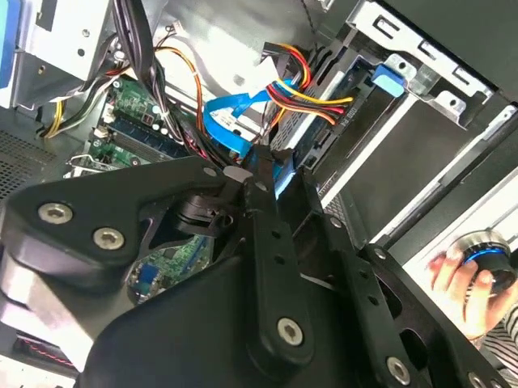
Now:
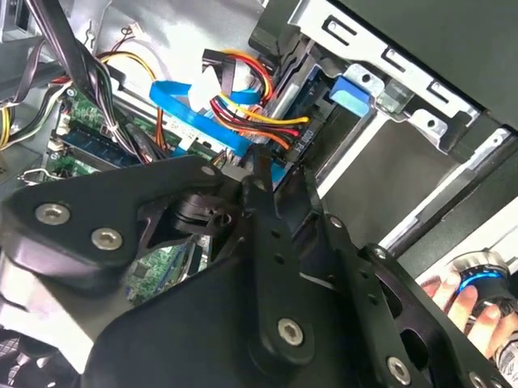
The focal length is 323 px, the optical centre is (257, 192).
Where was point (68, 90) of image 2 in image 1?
[114, 82]
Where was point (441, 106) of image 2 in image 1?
[463, 87]
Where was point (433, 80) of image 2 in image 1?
[457, 66]
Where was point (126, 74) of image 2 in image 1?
[165, 68]
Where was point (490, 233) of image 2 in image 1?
[492, 213]
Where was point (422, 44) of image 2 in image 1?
[451, 37]
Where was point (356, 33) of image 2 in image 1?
[399, 29]
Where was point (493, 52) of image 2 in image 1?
[506, 43]
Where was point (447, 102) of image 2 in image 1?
[468, 83]
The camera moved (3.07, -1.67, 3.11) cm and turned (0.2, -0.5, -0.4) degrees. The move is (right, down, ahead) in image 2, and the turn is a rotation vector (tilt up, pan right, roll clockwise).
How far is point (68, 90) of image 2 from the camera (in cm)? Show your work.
Match in image 1: (114, 82)
Lens distortion: small
Without the rotation = (114, 82) rotated by (-0.2, 0.5, 0.4) degrees = (118, 83)
Shift in x = 118 - 68 = 50 px
Pixels from centre = 118 - 257 = -139 px
Depth = (focal length · move right - pixels from centre · move ahead) / shift = (323 · 3.07 - (-139) · 3.11) / 50 = (991.61 - (-432.29)) / 50 = 1423.9 / 50 = 28.5 cm
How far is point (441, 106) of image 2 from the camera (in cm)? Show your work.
Match in image 1: (463, 87)
Lens distortion: small
Without the rotation = (463, 87) rotated by (-0.2, 0.5, 0.4) degrees = (467, 89)
Shift in x = 467 - 441 = 26 px
Pixels from centre = 467 - 257 = 210 px
Depth = (focal length · move right - pixels from centre · move ahead) / shift = (323 · 3.07 - 210 · 3.11) / 26 = (991.61 - 653.1) / 26 = 338.51 / 26 = 13.0 cm
